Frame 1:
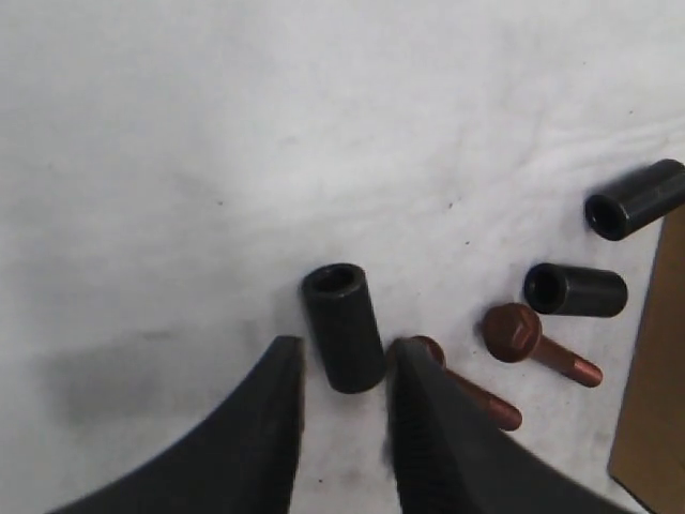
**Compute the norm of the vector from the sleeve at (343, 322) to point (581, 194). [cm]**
Approximately 10.3 cm.

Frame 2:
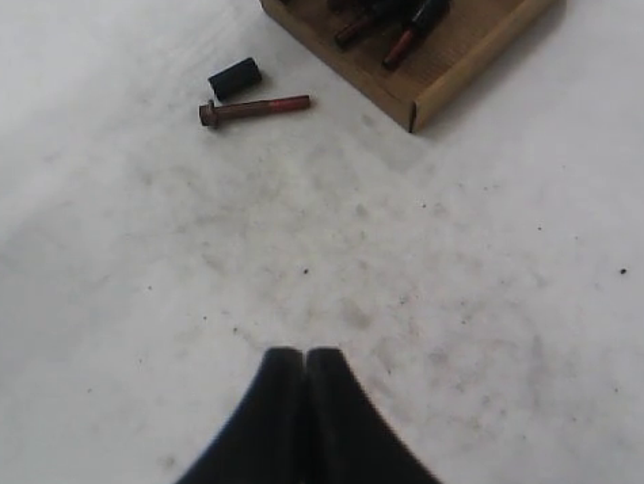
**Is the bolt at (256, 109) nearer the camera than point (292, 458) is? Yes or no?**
No.

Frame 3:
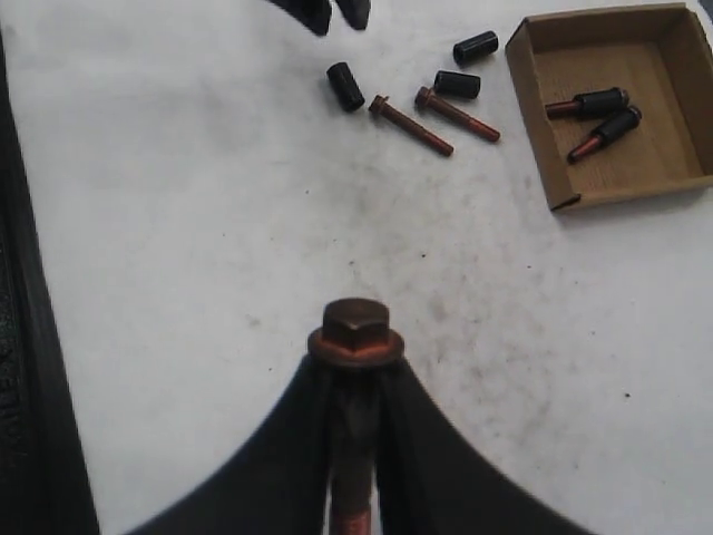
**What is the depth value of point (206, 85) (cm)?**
Approximately 41.2 cm.

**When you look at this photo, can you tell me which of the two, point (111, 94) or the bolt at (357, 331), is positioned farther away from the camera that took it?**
Point (111, 94).

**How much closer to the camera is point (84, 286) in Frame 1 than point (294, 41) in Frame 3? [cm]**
31.1 cm.

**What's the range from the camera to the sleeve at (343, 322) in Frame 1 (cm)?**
Approximately 13.7 cm.

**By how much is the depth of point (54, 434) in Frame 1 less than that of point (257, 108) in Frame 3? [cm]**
28.5 cm.

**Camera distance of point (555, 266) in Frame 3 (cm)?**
Approximately 42.3 cm.

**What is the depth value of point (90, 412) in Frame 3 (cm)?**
Approximately 34.8 cm.

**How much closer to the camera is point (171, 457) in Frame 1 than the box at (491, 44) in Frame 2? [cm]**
33.1 cm.

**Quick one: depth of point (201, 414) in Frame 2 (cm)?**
Approximately 38.8 cm.

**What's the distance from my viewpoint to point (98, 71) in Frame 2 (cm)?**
Approximately 46.9 cm.

